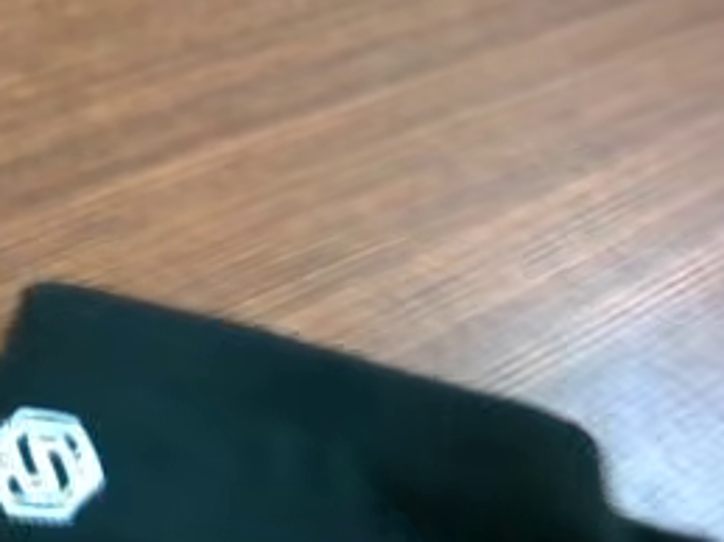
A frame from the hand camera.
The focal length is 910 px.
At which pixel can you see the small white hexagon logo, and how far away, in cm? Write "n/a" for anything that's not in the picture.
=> (48, 467), 14.8 centimeters
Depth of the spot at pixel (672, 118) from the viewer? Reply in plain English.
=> The scene depth at the spot at pixel (672, 118) is 25.2 centimeters.
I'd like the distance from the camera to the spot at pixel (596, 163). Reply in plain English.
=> The spot at pixel (596, 163) is at a depth of 23.6 centimeters.
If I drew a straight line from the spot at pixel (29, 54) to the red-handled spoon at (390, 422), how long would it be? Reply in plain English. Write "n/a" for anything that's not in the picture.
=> n/a
